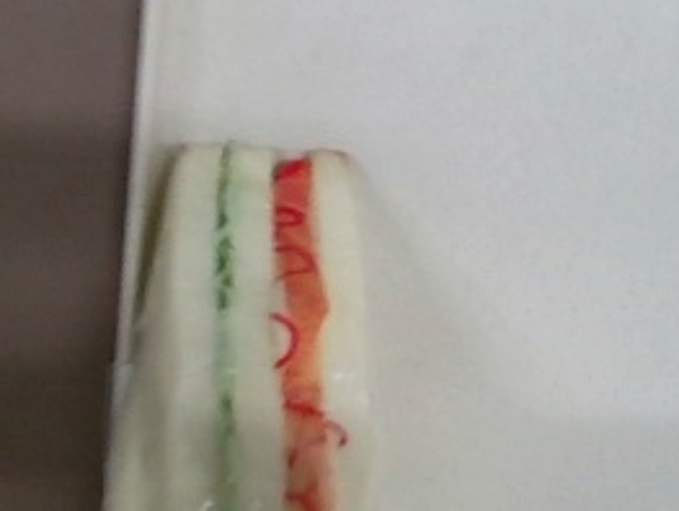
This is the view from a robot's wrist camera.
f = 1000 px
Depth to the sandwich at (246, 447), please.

~0.237 m

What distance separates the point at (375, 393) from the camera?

~0.311 m

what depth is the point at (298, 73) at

~0.290 m

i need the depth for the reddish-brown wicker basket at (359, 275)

I can't tell, because I don't see any reddish-brown wicker basket.

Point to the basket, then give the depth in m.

I don't see any basket in this image.

